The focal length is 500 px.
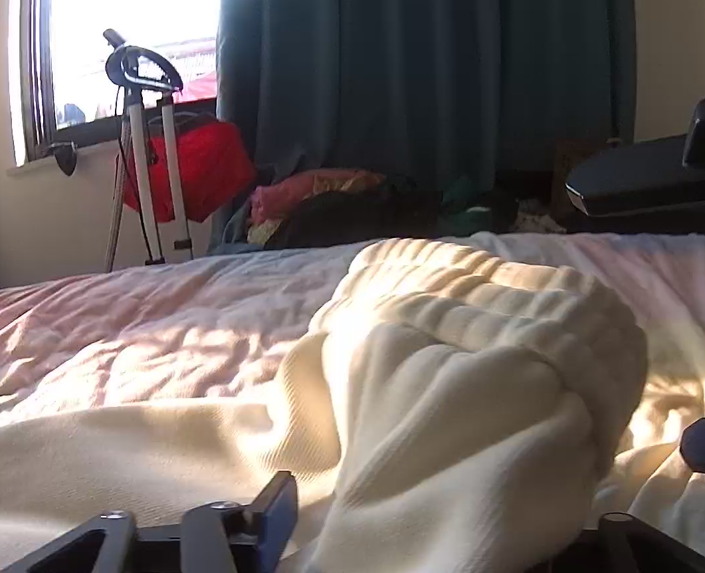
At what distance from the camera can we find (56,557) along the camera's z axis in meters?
0.07

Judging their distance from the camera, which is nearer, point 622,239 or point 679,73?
point 622,239

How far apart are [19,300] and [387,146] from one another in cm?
136.1

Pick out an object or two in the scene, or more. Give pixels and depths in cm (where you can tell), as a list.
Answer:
- cream ribbed garment (431, 409)
- rumpled bed (99, 336): 45.5 cm

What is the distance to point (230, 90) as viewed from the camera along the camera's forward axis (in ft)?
4.87

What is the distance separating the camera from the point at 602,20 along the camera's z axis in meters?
1.63

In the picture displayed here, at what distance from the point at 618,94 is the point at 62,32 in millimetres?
2226

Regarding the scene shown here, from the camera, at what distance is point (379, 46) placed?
1.56 meters

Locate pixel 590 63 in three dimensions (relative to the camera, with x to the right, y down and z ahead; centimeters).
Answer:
(92.7, -93.3, 168.6)

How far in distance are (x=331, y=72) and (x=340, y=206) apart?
655 mm

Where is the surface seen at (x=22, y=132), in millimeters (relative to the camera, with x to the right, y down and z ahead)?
(-1226, -629, 1501)

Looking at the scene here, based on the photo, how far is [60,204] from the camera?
1.53 meters

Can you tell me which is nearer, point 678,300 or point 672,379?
point 672,379

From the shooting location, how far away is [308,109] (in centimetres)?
155.5

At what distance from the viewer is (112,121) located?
1.57 metres

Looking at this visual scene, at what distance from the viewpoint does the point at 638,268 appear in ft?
1.73

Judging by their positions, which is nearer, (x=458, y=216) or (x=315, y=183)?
(x=458, y=216)

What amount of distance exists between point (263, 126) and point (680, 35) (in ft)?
5.30
